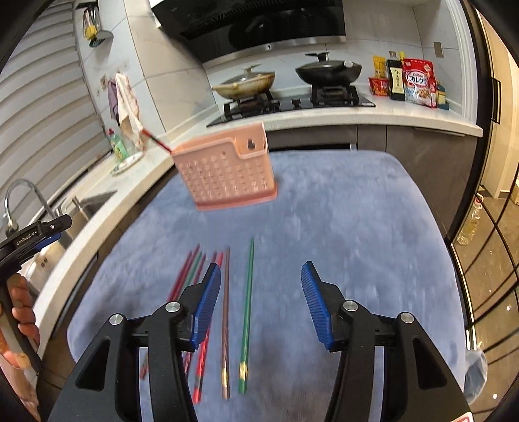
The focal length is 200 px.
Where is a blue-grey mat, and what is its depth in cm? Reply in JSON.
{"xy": [341, 207], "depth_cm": 34.5}
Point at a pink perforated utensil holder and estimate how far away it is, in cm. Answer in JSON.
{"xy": [226, 171], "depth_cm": 36.7}
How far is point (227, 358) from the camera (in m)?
0.198
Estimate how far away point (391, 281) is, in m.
0.219
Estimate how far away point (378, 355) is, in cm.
15.7
